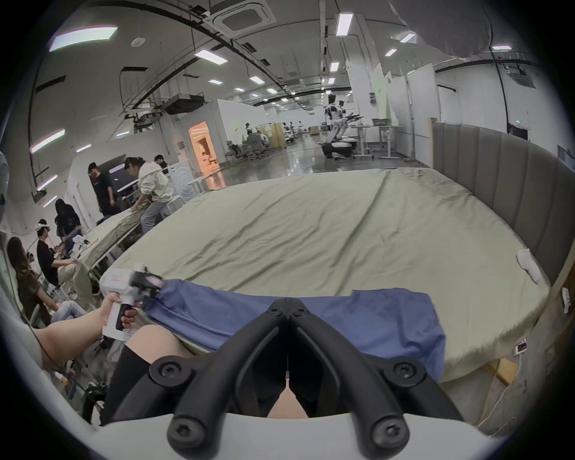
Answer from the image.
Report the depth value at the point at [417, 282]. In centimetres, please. 29.2
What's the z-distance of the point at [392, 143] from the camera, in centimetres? 358.2
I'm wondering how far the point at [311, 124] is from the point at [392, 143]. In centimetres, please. 439.5
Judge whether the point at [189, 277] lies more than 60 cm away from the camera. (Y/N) N
